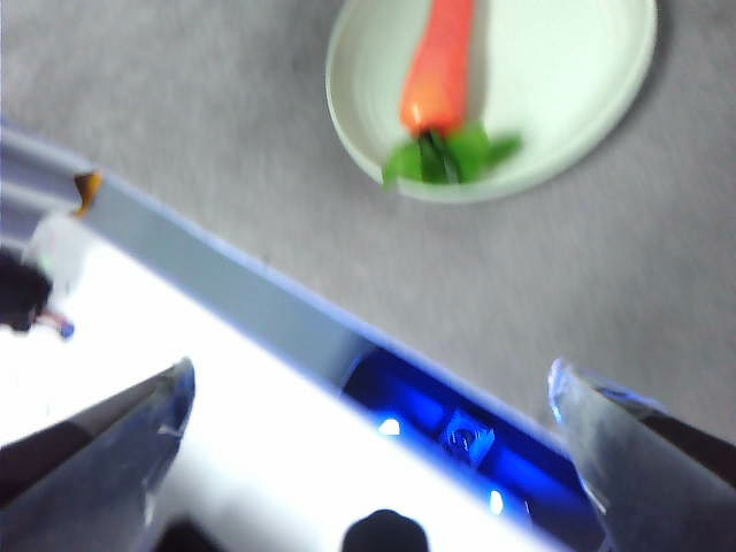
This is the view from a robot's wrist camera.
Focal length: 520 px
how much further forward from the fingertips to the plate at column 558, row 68 Roughly 22.4 centimeters.
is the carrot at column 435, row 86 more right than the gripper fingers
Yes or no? Yes.
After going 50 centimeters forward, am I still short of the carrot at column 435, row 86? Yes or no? No.
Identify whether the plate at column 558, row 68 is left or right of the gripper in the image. Right.
